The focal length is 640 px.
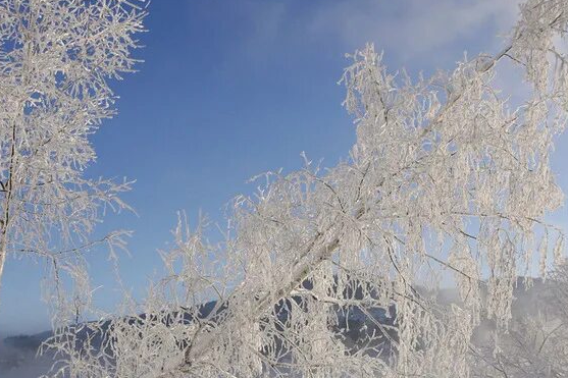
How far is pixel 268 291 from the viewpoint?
4713 mm

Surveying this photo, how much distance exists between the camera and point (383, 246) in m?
4.69

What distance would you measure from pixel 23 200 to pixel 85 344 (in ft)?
4.30

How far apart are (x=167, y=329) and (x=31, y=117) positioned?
211 cm

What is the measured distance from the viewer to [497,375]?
47.3 ft

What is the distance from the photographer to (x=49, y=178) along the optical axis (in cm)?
525

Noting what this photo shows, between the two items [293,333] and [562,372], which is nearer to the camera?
[293,333]

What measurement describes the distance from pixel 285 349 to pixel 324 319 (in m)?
0.43

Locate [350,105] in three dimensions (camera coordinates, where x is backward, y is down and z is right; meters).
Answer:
(-5.04, -0.63, 0.49)

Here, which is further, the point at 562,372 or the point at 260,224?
the point at 562,372

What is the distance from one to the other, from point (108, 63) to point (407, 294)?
3184 millimetres

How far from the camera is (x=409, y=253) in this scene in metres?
4.67

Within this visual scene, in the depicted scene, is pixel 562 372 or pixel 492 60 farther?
pixel 562 372

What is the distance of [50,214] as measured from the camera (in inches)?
205

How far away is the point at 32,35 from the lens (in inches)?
214

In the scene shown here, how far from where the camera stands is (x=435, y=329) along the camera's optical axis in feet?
16.2

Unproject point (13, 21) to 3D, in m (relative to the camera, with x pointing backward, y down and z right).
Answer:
(-5.53, -1.45, -2.37)

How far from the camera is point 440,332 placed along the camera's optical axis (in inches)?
194

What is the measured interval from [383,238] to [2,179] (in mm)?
3117

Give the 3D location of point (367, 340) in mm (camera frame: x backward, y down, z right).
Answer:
(-5271, 1255, 675)

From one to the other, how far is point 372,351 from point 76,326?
7.92 ft
